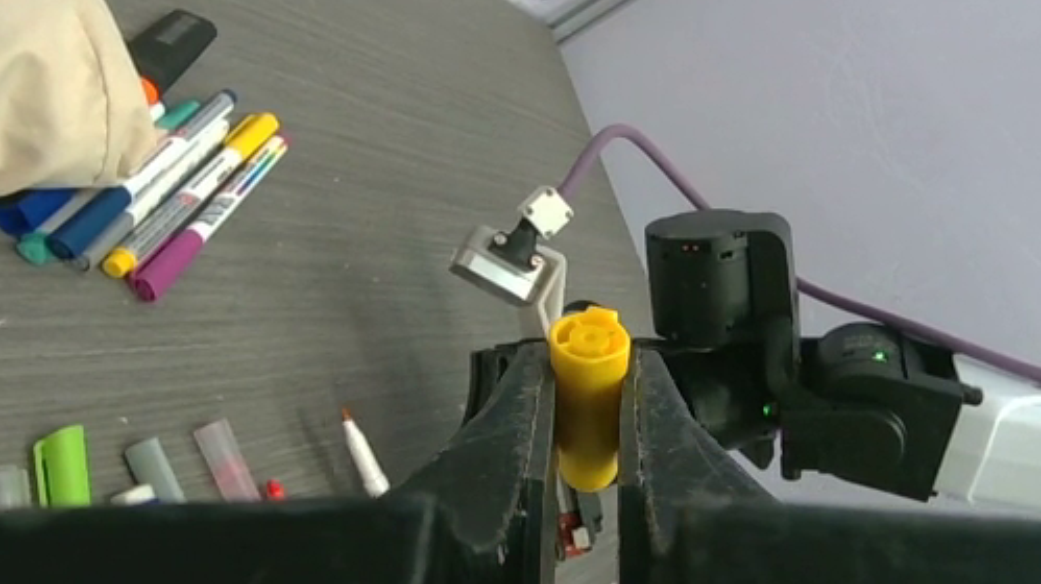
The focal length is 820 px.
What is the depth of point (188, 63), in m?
0.40
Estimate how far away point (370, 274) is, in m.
0.47
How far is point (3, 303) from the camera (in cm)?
28.7
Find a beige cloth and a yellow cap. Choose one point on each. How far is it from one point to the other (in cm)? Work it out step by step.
Beige cloth: pixel (9, 21), depth ≈ 27.6 cm
Yellow cap: pixel (589, 372), depth ≈ 12.2 cm
Difference in the image plane ≈ 22.3 cm
Depth difference = 27.6 - 12.2 = 15.4 cm
Distance = sqrt(difference in the image plane^2 + depth difference^2) = sqrt(22.3^2 + 15.4^2) = 27.1 cm
